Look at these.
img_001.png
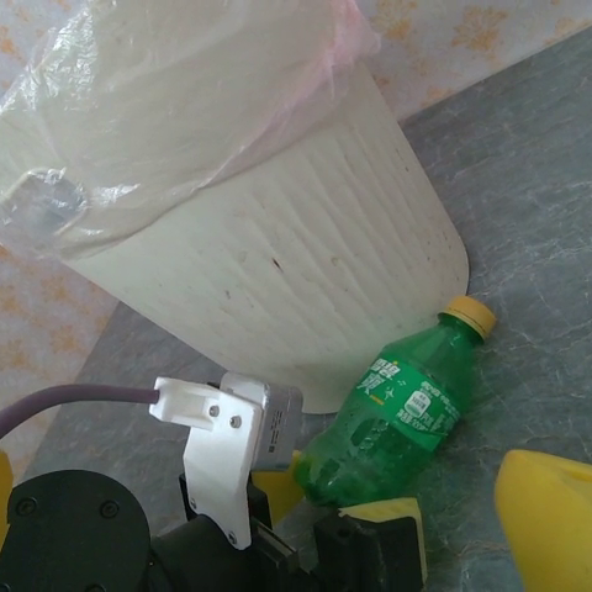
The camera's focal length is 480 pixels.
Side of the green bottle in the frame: right.
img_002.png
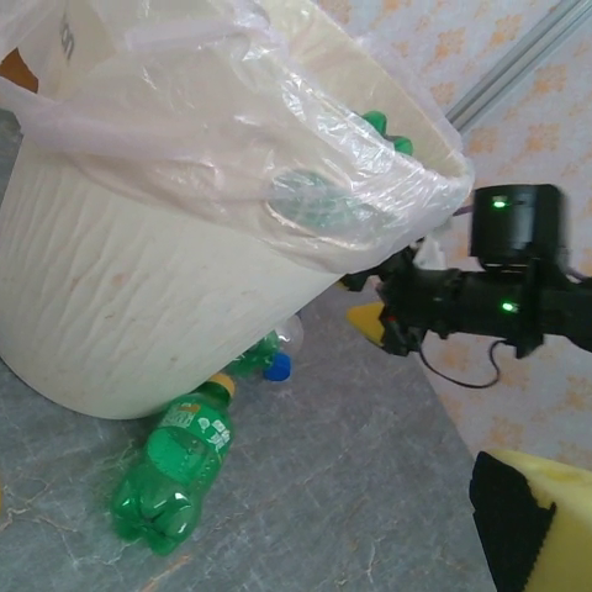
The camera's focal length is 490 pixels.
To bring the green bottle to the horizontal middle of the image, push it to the right.
